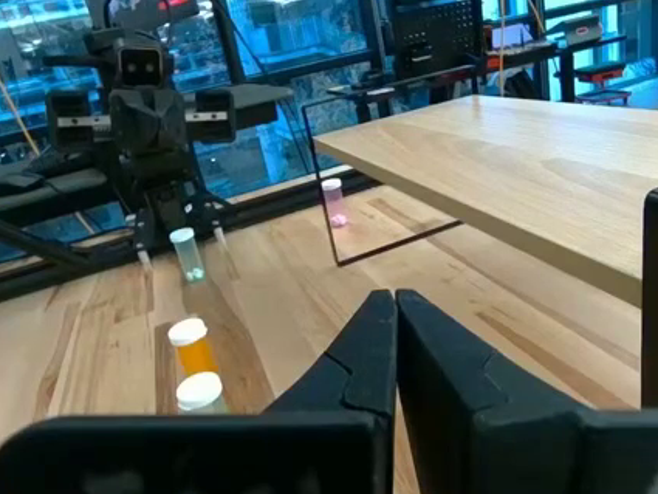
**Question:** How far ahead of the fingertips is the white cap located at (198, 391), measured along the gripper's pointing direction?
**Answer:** roughly 14.9 cm

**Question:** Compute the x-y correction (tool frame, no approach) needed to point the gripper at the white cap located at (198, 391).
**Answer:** 10.3 cm to the left; 14.2 cm down

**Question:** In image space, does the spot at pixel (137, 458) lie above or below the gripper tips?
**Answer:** below

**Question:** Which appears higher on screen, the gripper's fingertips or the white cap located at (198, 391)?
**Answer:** the gripper's fingertips

